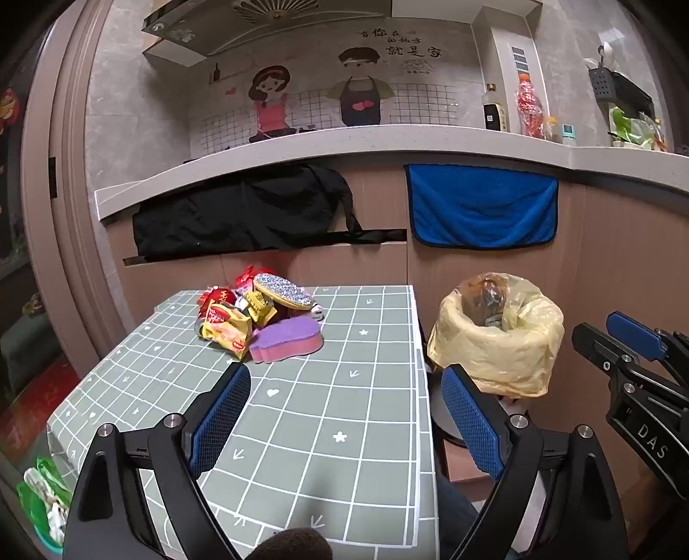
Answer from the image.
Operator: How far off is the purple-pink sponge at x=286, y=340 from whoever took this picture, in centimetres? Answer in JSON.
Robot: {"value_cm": 36.6}
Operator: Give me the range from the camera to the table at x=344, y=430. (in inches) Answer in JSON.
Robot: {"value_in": 10.0}
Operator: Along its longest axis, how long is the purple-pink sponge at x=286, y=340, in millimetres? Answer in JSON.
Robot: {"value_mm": 107}
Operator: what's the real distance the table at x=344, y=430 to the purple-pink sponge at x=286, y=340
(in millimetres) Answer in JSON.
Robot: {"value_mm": 160}
